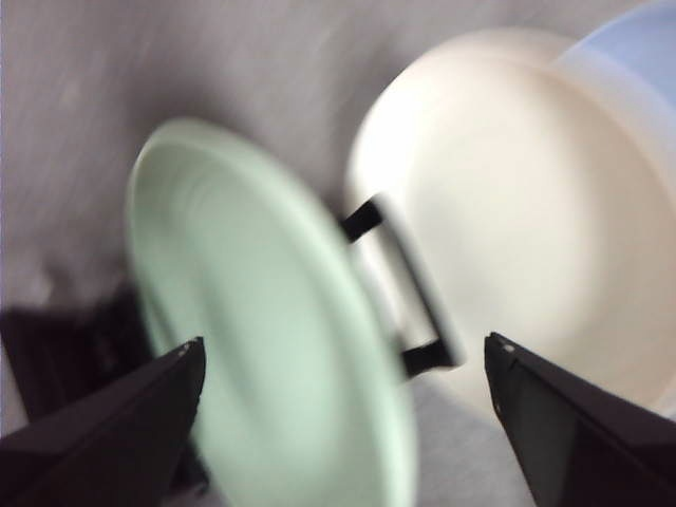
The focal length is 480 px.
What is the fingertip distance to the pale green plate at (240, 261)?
Approx. 9.5 cm

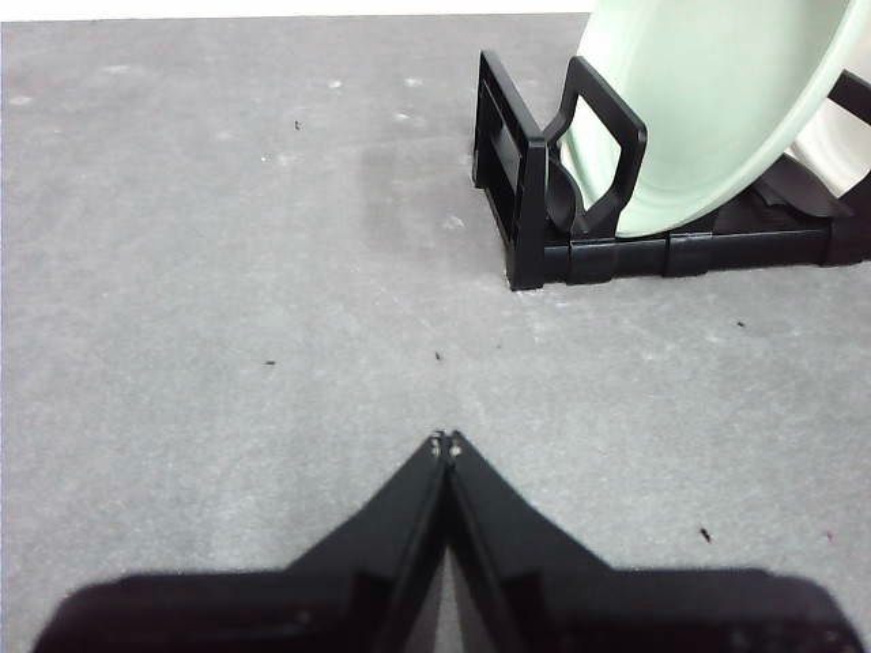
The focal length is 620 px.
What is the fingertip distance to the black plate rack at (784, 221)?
Approx. 28.7 cm

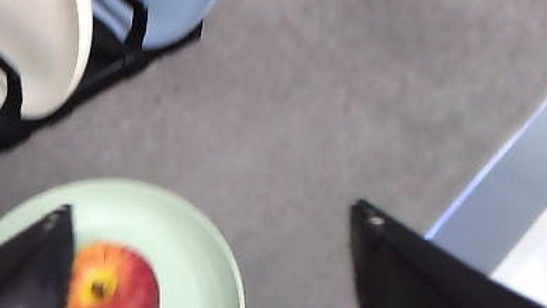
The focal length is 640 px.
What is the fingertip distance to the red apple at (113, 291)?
Approx. 30.4 cm

